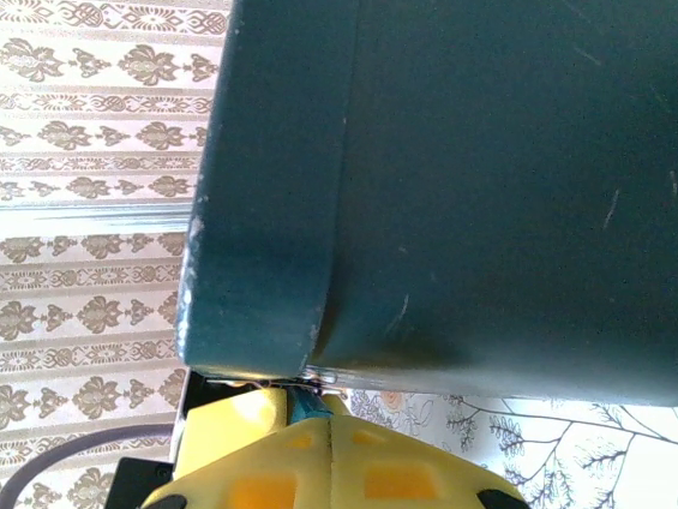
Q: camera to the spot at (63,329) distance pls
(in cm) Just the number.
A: 78
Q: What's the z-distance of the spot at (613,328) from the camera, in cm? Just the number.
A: 7
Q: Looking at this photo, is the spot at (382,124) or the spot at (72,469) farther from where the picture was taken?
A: spot at (72,469)
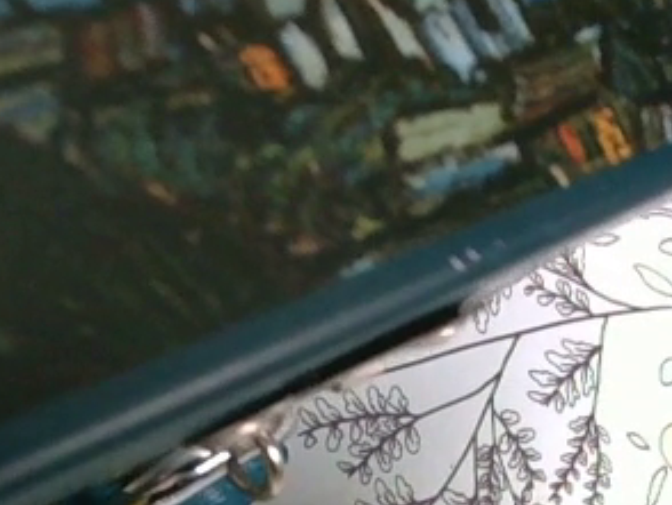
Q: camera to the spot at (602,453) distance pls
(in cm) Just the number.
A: 14
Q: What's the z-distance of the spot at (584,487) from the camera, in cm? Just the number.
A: 14
